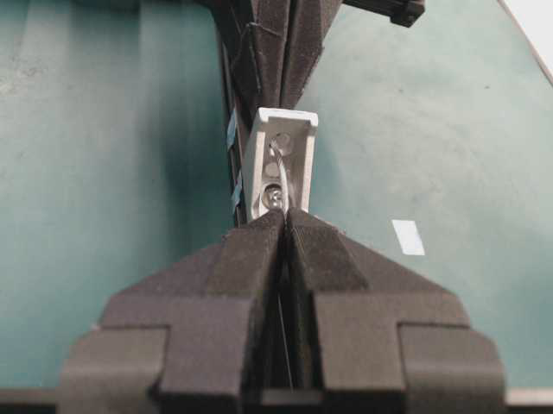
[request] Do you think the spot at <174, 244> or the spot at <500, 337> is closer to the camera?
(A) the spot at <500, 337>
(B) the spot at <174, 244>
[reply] A
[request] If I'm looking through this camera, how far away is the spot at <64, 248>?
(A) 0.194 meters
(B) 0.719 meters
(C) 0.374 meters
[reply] A
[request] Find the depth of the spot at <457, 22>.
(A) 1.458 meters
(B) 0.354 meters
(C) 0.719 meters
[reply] B
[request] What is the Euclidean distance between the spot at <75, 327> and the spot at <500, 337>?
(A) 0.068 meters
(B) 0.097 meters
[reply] B
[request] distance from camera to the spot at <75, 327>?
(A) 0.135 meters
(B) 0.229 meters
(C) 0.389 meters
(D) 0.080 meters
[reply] A
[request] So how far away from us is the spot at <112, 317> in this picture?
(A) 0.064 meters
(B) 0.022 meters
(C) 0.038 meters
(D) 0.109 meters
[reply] A
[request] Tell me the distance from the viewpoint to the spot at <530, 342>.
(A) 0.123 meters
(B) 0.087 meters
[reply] B
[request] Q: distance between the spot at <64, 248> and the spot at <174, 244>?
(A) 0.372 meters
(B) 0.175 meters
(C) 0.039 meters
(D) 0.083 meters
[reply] C
